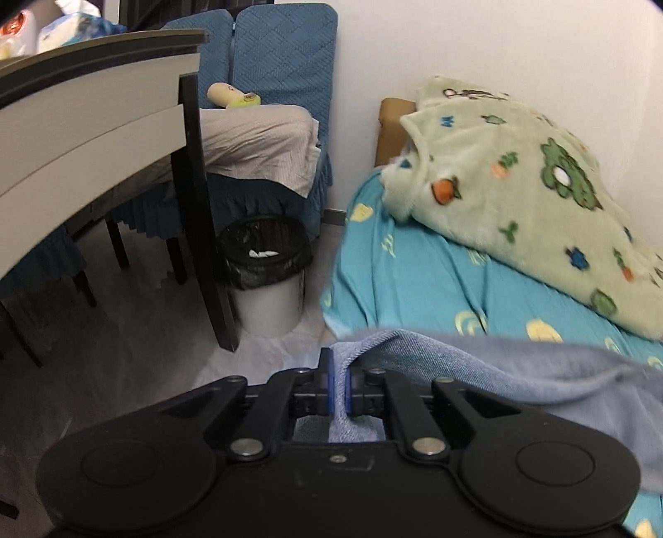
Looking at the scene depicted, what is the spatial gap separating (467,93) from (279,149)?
1.777 ft

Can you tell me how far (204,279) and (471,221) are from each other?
20.82 inches

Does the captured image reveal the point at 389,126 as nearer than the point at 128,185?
No

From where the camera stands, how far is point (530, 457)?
0.05 metres

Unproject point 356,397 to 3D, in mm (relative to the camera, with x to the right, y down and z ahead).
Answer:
(6, 40, 102)

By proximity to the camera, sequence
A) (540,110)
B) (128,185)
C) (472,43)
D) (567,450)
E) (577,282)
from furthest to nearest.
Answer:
(540,110) > (472,43) > (128,185) > (577,282) > (567,450)

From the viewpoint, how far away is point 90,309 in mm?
798

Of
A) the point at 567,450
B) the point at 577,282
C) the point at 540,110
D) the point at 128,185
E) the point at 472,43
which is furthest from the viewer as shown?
the point at 540,110

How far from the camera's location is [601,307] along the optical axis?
41.1 cm

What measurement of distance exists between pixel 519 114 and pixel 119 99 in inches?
30.52

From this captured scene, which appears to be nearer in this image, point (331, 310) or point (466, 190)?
point (331, 310)

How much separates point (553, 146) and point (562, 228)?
8.28 inches

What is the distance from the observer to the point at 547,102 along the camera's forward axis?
0.74 m

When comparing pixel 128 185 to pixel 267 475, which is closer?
pixel 267 475

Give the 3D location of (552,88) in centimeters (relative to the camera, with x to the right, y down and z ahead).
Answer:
(73.7, -67.3, 70.4)

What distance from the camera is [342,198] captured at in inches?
44.85

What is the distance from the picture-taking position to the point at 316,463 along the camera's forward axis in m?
0.06

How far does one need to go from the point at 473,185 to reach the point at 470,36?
0.67 m

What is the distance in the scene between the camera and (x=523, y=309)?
1.352 ft

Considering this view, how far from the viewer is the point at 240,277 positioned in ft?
2.09

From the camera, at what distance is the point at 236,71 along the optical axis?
2.561 feet

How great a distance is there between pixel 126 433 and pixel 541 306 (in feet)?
1.73

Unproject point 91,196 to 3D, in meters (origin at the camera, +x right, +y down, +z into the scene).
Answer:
(-0.282, -0.100, 0.258)
